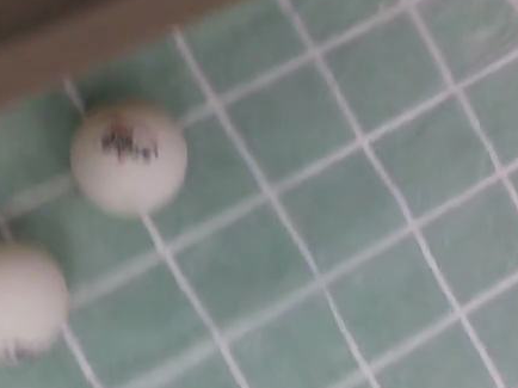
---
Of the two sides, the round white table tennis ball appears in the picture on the left.
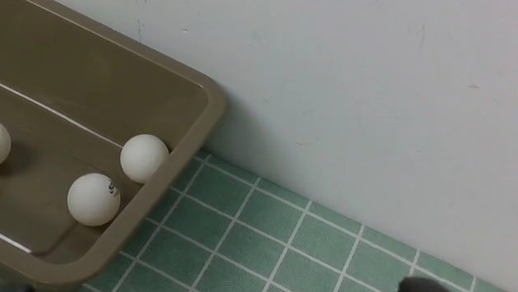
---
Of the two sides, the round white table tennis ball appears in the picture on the left.
